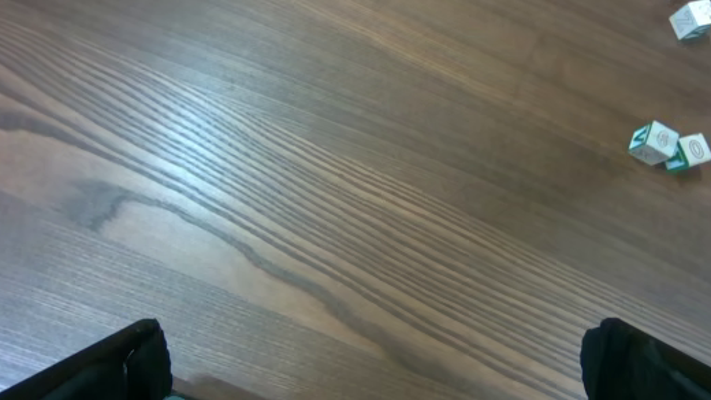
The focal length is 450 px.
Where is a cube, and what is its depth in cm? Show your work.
Location: (652, 140)
Edge pixels: (644, 162), (663, 125)
Size in the image = sqrt((663 - 644)**2 + (162 - 125)**2) = 42 px
True size ~ 4.0 cm
Distance from the camera = focal length * true size / size in the image = 450 * 4.0 / 42 = 42.9 cm
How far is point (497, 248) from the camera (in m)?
0.418
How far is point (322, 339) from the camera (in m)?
0.375
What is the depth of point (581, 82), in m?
0.478
